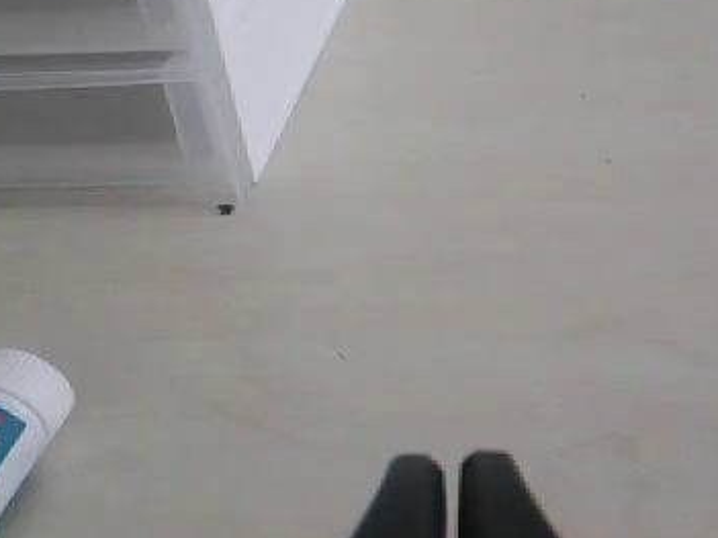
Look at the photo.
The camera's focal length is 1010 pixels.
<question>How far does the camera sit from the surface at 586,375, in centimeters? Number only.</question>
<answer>37</answer>
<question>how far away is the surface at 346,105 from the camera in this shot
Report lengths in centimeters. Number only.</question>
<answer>58</answer>
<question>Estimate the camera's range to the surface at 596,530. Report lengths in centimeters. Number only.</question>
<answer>32</answer>
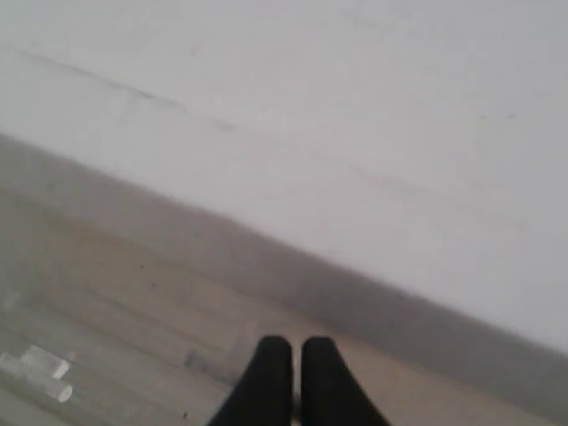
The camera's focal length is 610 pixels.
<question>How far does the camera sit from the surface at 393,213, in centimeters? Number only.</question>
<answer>9</answer>
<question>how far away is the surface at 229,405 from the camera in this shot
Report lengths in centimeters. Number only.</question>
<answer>9</answer>
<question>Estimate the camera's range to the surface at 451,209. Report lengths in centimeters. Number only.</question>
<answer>9</answer>
